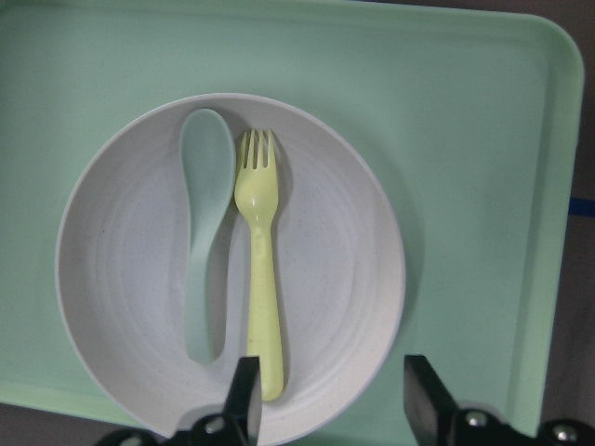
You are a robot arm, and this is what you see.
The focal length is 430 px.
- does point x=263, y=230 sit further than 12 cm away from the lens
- Yes
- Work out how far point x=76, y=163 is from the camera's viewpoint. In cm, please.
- 27.5 cm
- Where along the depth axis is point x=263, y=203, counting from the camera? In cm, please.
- 25.0 cm
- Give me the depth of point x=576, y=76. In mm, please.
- 242 mm
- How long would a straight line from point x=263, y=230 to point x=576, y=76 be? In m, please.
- 0.198 m
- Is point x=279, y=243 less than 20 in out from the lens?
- Yes
